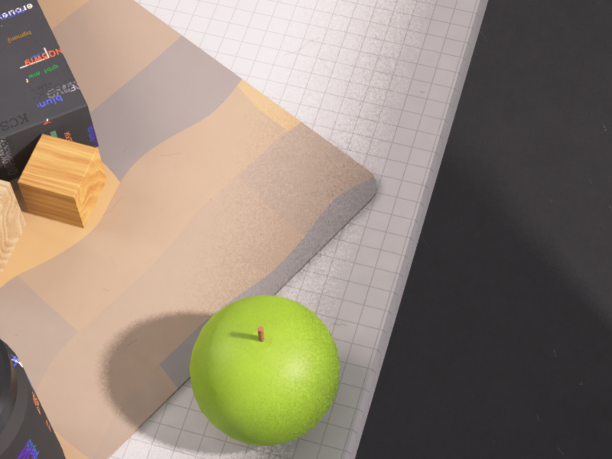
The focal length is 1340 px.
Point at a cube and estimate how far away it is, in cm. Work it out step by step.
Position in the image: (63, 180)
Opposite edges: (51, 219), (72, 141)
Apparent size = √((72 - 51)² + (219 - 141)²) = 81 px
Real size ≈ 4.1 cm
Distance = focal length × real size / apparent size = 1340 × 4.1 / 81 = 67.8 cm
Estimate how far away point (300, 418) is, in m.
0.569
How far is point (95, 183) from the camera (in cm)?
66.2
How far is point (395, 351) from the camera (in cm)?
136.1
